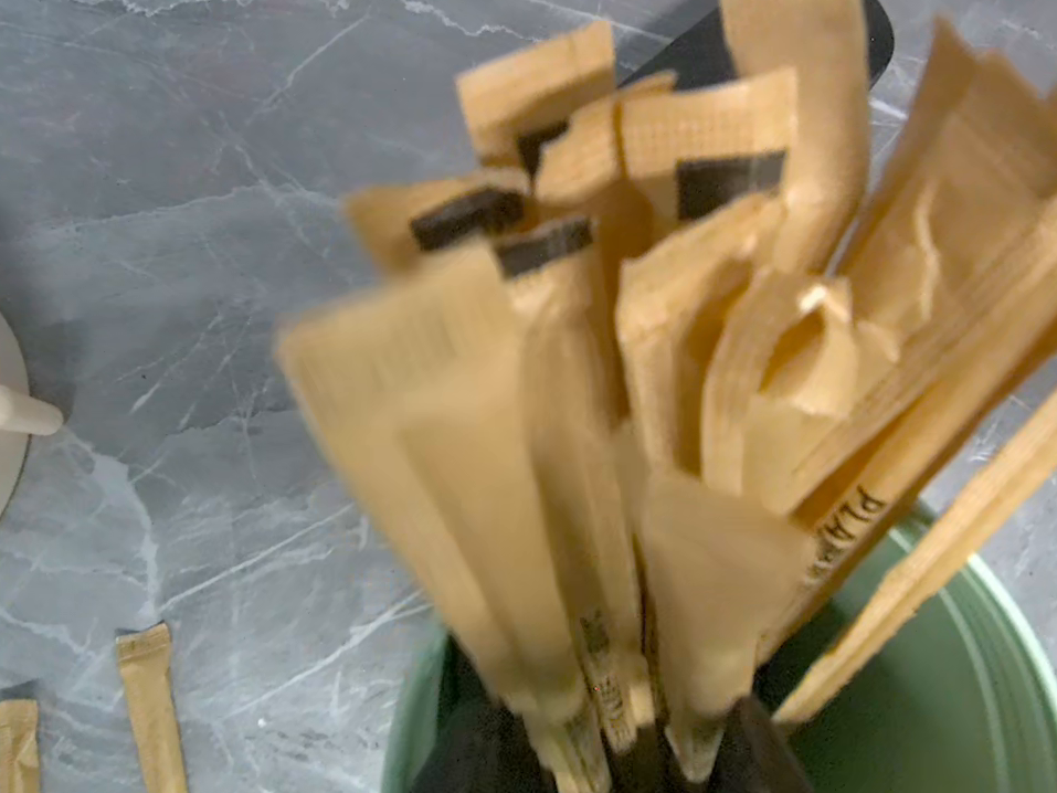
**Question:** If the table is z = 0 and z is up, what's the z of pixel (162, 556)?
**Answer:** 0.0 cm

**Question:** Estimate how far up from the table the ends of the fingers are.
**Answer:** 16.5 cm

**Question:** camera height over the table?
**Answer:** 26.9 cm

